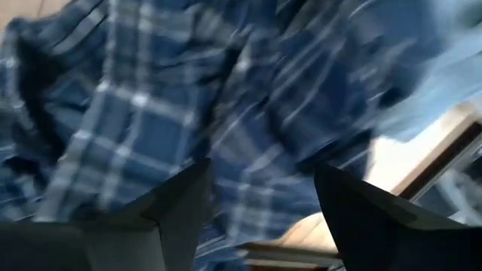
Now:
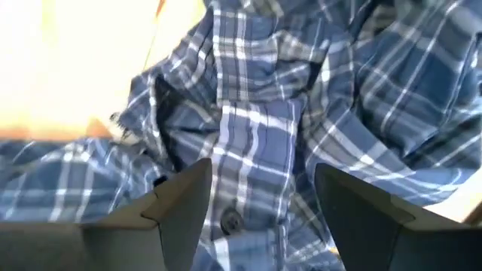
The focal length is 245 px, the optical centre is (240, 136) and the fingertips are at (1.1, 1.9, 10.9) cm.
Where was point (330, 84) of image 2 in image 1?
[250, 74]
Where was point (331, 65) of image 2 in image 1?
[252, 53]
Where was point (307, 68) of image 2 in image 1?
[223, 54]
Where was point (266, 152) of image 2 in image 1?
[147, 143]
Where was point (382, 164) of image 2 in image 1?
[279, 166]
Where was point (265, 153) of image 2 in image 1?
[146, 144]
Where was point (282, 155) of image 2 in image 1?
[169, 148]
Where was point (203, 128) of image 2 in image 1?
[87, 104]
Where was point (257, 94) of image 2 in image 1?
[157, 75]
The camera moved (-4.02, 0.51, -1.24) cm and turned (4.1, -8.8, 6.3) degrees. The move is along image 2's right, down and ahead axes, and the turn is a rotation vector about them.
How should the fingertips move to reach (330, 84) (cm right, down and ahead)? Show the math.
Match in image 1: (250, 74)
Lens distortion: small
Without the rotation = (250, 74) rotated by (-4.1, 8.8, -6.3) degrees = (282, 89)
Disparity in x = 282 − 330 = -48 px
Pixels from centre = 282 − 240 = 42 px
Depth = (focal length × move right − pixels from centre × move ahead) ÷ disparity = (245 × (-4.02) − 42 × (-1.24)) ÷ (-48) = (-984.9 − (-52.08)) ÷ (-48) = -932.82 ÷ (-48) = 19.4 cm
Right of the camera = (x − centre x) × depth ÷ focal length = (330 − 240) × 19.4 ÷ 245 = 7.1 cm
Down from the camera = (y − centre y) × depth ÷ focal length = (84 − 136) × 19.4 ÷ 245 = -4.1 cm
Offset = (right, down, depth) − fingertips = (7.1, -4.1, 19.4) − (1.1, 1.9, 10.9) = (6.0, -6.0, 8.5) cm
If I closed now, would that point be between the fingertips? no
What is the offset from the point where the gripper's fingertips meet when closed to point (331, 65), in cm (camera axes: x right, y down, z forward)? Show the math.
Match in image 1: (252, 53)
Lens distortion: small
Without the rotation = (252, 53) rotated by (-4.1, 8.8, -6.3) degrees = (281, 68)
Disparity in x = 281 − 331 = -50 px
Pixels from centre = 281 − 240 = 41 px
Depth = (focal length × move right − pixels from centre × move ahead) ÷ disparity = (245 × (-4.02) − 41 × (-1.24)) ÷ (-50) = (-984.9 − (-50.84)) ÷ (-50) = -934.06 ÷ (-50) = 18.7 cm
Right of the camera = (x − centre x) × depth ÷ focal length = (331 − 240) × 18.7 ÷ 245 = 6.9 cm
Down from the camera = (y − centre y) × depth ÷ focal length = (65 − 136) × 18.7 ÷ 245 = -5.4 cm
Offset = (right, down, depth) − fingertips = (6.9, -5.4, 18.7) − (1.1, 1.9, 10.9) = (5.8, -7.3, 7.8) cm
If I closed now, would that point be between the fingertips? no
